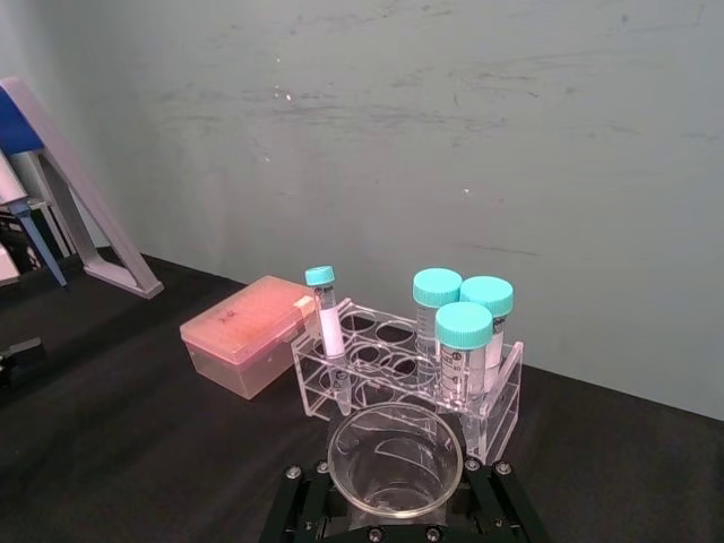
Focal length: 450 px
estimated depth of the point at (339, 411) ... 36.9 cm
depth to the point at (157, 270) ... 64.8 cm
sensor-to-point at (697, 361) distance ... 58.2 cm
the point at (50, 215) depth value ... 147.7 cm
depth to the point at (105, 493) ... 32.5 cm
